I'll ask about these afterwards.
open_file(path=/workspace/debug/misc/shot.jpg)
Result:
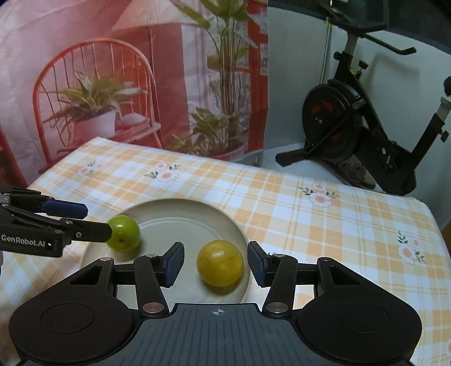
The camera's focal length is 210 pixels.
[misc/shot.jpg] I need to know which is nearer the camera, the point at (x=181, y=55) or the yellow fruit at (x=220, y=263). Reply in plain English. Closer: the yellow fruit at (x=220, y=263)
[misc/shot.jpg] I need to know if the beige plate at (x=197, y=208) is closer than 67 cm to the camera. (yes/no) yes
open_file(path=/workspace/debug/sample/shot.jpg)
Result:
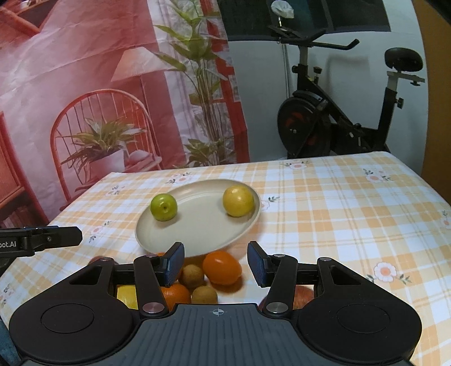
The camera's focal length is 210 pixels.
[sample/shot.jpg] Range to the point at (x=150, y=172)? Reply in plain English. Approximately 59.4 cm.
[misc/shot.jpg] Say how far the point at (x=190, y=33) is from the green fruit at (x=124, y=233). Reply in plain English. The distance is about 66.8 cm.
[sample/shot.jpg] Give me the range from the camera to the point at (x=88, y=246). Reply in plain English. That's 33.2 cm.
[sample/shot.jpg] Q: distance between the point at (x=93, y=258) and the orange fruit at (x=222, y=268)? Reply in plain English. Somewhere around 23.0 cm.
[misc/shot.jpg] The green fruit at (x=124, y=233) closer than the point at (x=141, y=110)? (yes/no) yes
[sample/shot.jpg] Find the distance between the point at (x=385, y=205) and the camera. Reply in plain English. Estimated at 25.4 cm.
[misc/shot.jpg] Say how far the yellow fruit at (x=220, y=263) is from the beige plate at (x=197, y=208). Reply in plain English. Roughly 10.0 cm.
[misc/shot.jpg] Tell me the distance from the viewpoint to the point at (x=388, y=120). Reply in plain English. Maybe 85.1 cm.
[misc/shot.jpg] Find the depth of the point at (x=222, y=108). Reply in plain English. Roughly 78.2 cm from the viewpoint.
